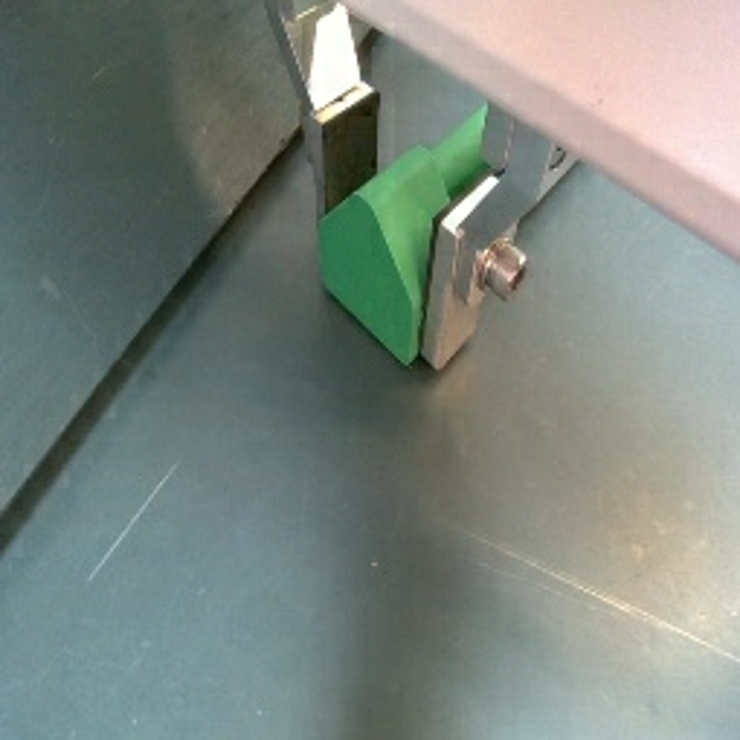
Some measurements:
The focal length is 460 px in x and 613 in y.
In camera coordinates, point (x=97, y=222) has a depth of 0.135 m.
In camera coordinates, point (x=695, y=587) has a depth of 0.111 m.
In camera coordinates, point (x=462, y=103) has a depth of 0.220 m.
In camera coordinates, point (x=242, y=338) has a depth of 0.149 m.
